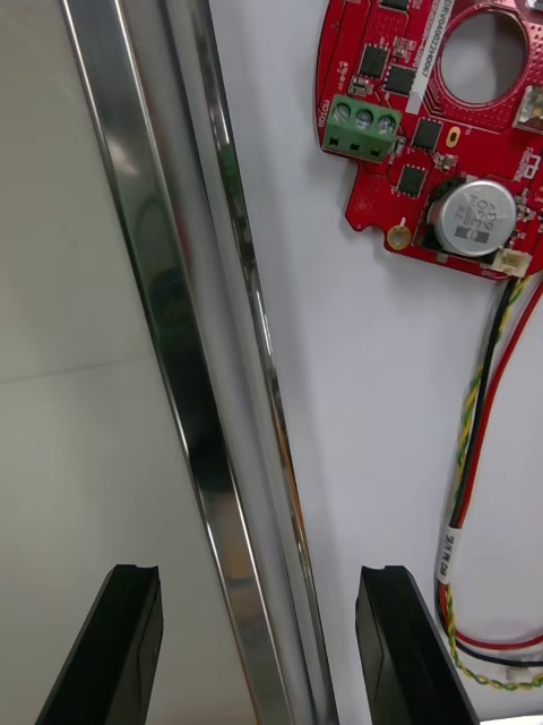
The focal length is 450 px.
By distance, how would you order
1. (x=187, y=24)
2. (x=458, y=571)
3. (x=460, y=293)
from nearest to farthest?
(x=187, y=24) → (x=460, y=293) → (x=458, y=571)

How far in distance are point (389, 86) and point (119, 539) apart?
0.522ft

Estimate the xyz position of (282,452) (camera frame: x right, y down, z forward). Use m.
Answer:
(0.006, 0.028, 0.138)

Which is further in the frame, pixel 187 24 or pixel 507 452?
pixel 507 452

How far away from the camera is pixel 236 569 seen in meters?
0.12

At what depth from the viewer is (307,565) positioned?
15.4cm

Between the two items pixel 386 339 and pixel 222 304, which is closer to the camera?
pixel 222 304

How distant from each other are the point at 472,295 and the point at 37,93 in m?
0.13

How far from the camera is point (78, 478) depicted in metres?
0.15

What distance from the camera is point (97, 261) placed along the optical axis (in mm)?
126

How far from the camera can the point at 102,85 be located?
84mm

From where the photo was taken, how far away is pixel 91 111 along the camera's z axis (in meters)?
0.09

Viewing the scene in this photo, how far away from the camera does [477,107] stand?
0.10m

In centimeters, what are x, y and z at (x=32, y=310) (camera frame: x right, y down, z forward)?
(-6.7, -1.5, 13.1)

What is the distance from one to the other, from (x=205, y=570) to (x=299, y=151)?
5.52 inches

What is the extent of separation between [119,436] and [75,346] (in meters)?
0.03

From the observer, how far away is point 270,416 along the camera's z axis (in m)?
0.13

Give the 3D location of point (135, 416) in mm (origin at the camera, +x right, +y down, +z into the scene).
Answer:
(-40, 17, 141)

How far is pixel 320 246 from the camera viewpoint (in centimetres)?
12.2

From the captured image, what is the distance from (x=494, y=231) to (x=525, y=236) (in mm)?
20

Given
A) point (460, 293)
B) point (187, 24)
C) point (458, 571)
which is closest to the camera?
point (187, 24)

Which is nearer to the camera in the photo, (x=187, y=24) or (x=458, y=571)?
(x=187, y=24)

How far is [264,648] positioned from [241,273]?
0.11 meters
